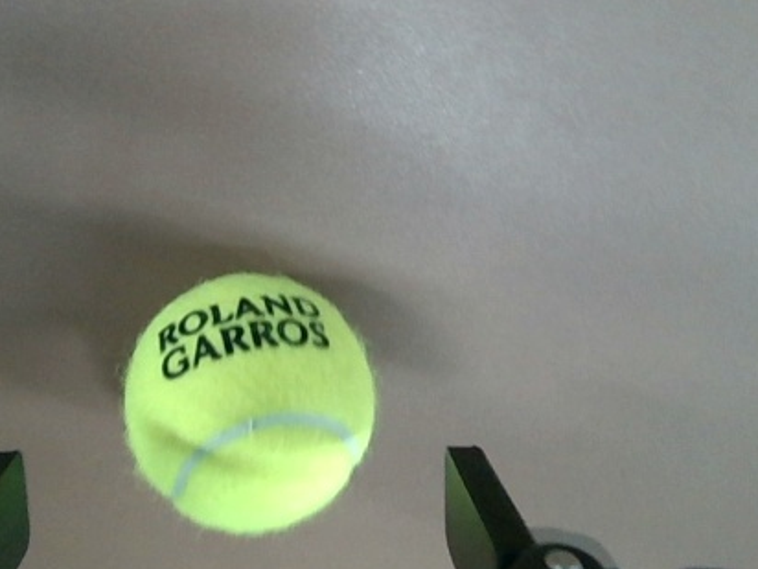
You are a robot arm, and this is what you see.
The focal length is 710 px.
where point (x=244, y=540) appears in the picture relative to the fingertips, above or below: Below.
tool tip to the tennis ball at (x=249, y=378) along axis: 0.7 cm.
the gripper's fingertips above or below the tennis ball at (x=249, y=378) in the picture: Below.
